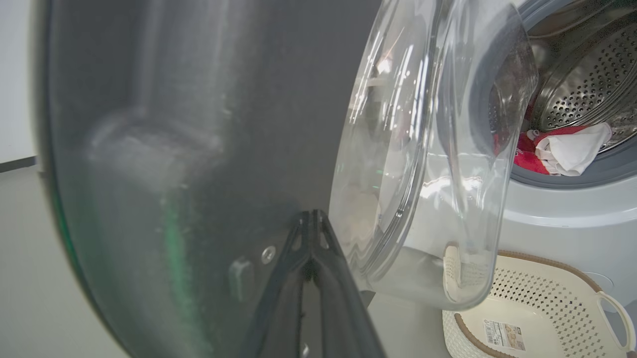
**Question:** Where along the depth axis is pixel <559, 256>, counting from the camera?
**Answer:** Looking through the camera, pixel <559, 256> is about 45.5 cm away.

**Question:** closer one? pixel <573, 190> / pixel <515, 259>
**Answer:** Measured from the camera, the closer of pixel <573, 190> and pixel <515, 259> is pixel <573, 190>.

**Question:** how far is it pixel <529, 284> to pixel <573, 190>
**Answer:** The 3D distance between pixel <529, 284> and pixel <573, 190> comes to 22.6 cm.

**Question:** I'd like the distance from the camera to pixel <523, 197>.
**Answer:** Pixel <523, 197> has a depth from the camera of 44.2 cm.

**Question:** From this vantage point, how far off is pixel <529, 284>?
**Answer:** Pixel <529, 284> is at a depth of 49.5 cm.

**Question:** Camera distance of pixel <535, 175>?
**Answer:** Measured from the camera, pixel <535, 175> is 41.6 cm away.

